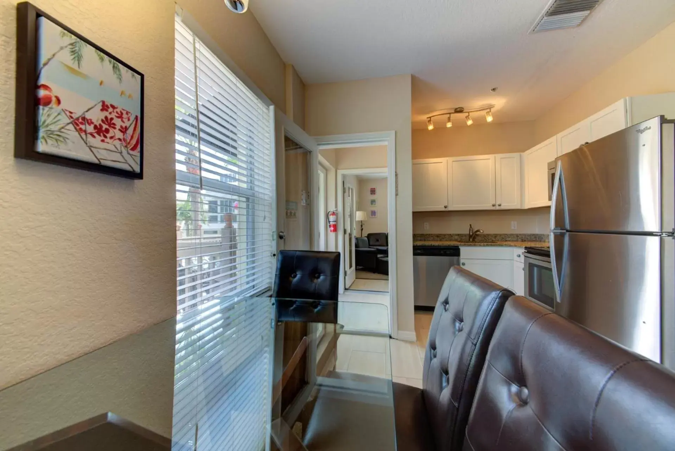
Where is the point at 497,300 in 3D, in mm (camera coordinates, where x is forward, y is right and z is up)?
(665, 434, -203)

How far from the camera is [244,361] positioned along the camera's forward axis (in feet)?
3.79

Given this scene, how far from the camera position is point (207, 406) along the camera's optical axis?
904 millimetres

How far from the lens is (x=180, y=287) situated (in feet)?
3.83

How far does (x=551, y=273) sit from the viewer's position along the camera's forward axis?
2.23 m

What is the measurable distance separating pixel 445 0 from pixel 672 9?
166 centimetres

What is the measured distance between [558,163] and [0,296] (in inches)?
121

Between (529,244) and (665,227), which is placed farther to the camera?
(529,244)

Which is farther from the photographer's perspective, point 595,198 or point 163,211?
point 595,198

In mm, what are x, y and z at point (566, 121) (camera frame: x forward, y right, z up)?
(3020, 2822, 1283)

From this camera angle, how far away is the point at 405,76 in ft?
8.46

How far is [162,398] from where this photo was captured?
80cm

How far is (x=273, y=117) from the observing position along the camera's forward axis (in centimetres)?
184

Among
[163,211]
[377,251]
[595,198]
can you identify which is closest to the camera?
[163,211]

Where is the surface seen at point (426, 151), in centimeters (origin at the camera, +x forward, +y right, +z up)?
(392, 143, 118)

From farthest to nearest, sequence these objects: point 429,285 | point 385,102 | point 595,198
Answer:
point 429,285 > point 385,102 > point 595,198

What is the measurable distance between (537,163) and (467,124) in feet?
3.43

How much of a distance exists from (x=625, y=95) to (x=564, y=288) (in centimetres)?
199

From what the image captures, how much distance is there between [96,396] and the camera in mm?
691

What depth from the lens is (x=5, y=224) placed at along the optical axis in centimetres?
64

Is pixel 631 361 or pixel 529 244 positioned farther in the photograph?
pixel 529 244

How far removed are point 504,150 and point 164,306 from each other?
14.7 ft

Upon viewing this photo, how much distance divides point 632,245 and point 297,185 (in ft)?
7.69
